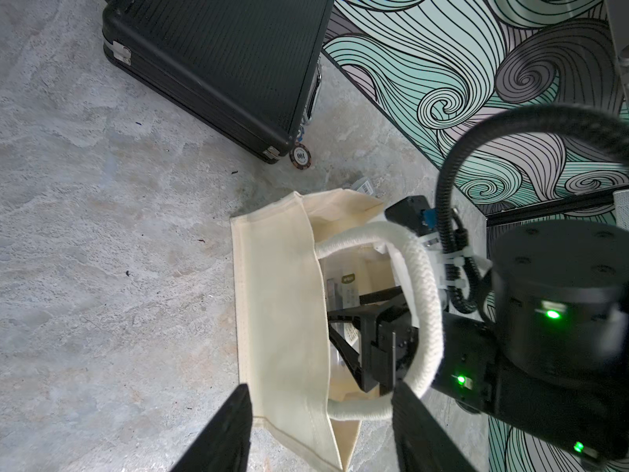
How much should the hand move in the plane normal to the approach direction to point right at the black case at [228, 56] (centimetres)?
=> 11 left / 13 up
teleop check: sideways distance from claw to the bag handle (centimetres)?
=> 5 right
How far ahead of the fingertips, along the approach axis, is the bag handle (centimetres)? Number only.
=> 4
Please report the distance between the lens and the black case. Answer in centimetres. Number only.
=> 31
